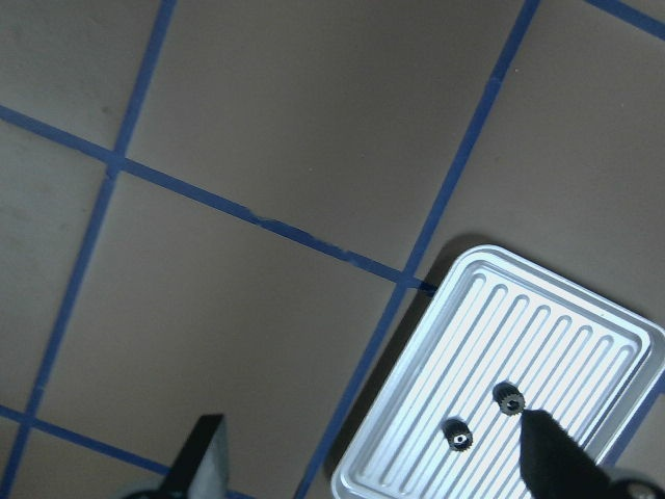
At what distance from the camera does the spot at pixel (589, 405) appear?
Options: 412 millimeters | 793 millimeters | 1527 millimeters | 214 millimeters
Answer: 412 millimeters
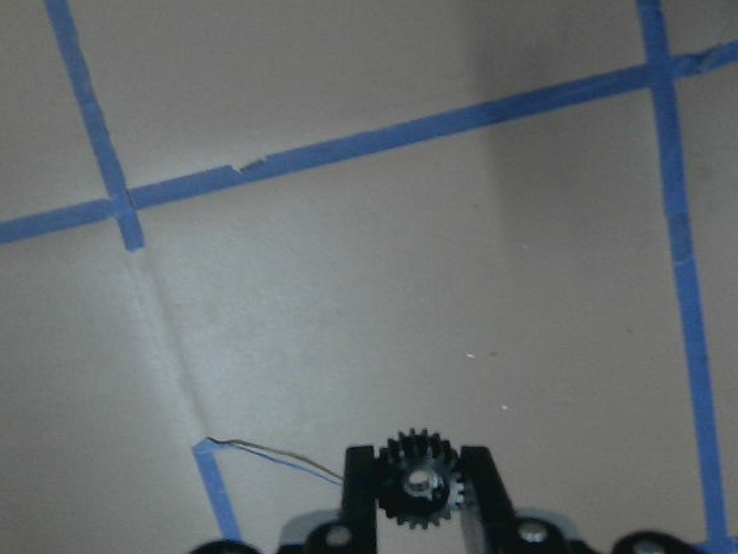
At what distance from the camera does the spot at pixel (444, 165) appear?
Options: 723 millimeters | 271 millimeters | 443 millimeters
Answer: 271 millimeters
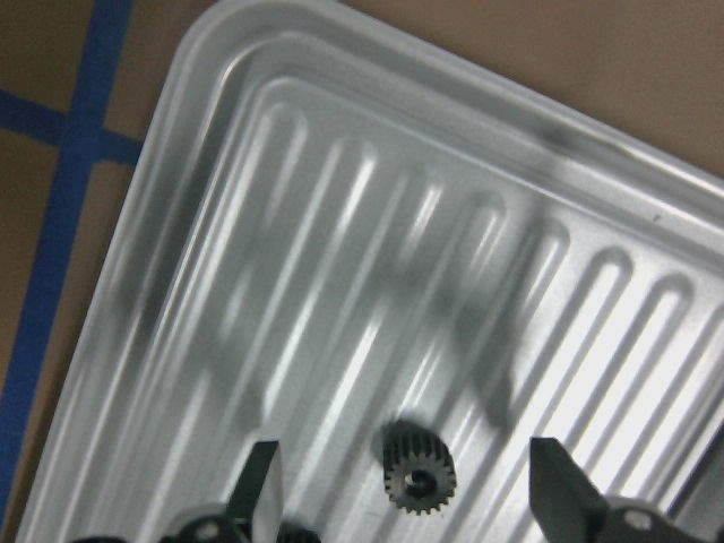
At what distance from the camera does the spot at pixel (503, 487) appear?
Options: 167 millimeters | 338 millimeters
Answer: 167 millimeters
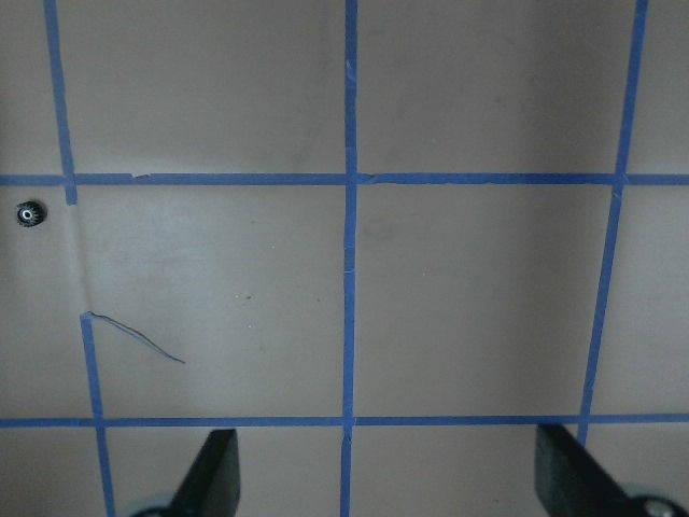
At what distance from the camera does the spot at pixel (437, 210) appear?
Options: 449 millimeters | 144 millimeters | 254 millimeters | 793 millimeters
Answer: 449 millimeters
